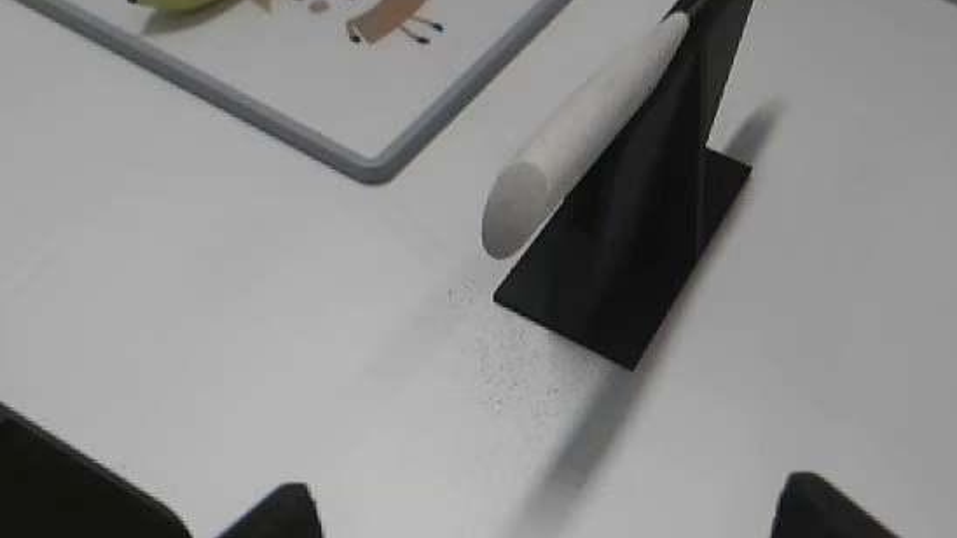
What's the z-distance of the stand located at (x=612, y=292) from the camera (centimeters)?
42.1
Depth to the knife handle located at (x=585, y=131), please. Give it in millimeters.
278
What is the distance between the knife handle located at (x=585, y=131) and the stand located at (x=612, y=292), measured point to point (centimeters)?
15.0
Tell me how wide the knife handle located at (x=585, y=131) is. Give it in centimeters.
2.1
